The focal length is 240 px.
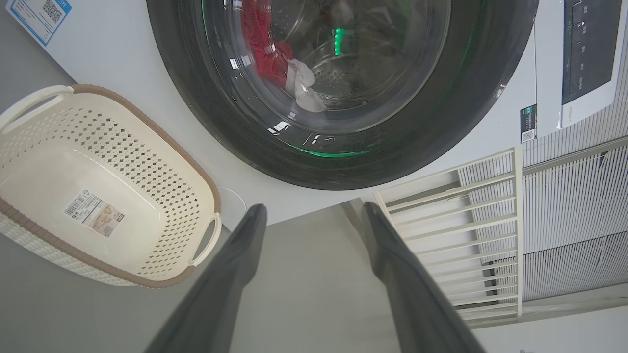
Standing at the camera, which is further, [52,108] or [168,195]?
[168,195]

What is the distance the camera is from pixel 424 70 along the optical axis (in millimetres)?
341

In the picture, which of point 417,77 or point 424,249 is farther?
point 424,249

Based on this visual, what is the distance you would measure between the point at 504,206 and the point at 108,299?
6.745ft

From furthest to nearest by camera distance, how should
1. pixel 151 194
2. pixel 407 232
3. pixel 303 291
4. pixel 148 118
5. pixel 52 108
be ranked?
1. pixel 407 232
2. pixel 303 291
3. pixel 151 194
4. pixel 148 118
5. pixel 52 108

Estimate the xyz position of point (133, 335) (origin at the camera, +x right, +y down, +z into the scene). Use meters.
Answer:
(-0.310, 0.248, 0.395)

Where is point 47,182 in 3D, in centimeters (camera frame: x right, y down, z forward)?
(-41.8, -1.3, 35.3)

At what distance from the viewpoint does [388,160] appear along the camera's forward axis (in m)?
0.396

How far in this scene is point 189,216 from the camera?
0.481 meters

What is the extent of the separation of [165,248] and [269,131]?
0.296 metres

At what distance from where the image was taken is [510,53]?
0.283 m

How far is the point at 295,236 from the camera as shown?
981 mm

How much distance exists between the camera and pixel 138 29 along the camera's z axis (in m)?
0.345

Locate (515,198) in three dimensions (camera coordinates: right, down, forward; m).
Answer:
(1.315, 0.051, 1.535)

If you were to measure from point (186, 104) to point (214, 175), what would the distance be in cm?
16.9

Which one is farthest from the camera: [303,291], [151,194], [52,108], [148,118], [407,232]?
[407,232]

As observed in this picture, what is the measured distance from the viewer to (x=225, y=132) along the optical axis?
39.2 centimetres

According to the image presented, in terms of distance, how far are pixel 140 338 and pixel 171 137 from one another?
366 mm

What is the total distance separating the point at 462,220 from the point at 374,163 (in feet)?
5.564

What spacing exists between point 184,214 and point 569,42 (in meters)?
0.694

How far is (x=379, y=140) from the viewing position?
390mm

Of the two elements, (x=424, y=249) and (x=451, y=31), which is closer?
(x=451, y=31)

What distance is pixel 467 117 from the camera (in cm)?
33.5
